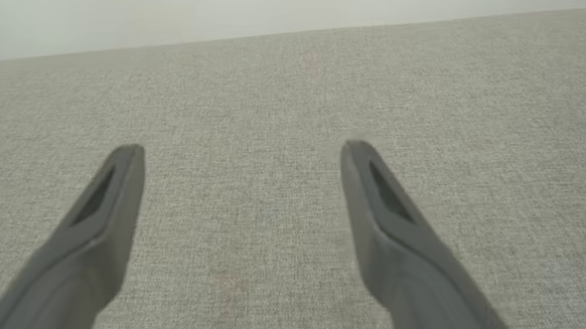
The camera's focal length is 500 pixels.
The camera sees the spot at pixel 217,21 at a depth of 58.6 centimeters.
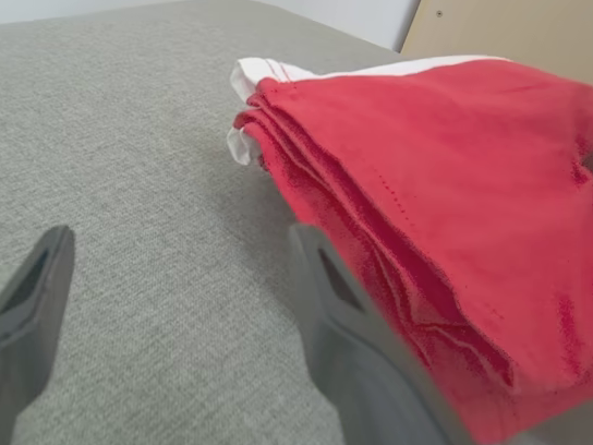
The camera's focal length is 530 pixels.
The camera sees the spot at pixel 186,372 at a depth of 14.5 centimeters.
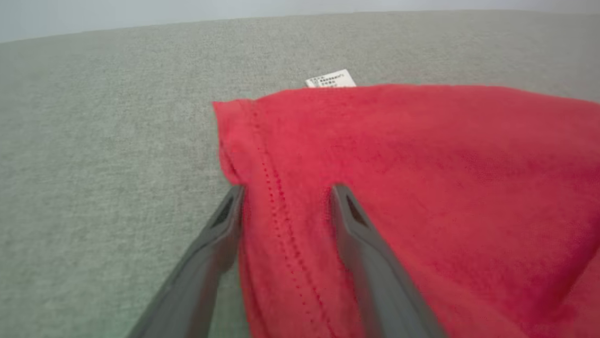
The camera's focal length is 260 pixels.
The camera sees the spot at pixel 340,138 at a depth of 12.3 centimeters.
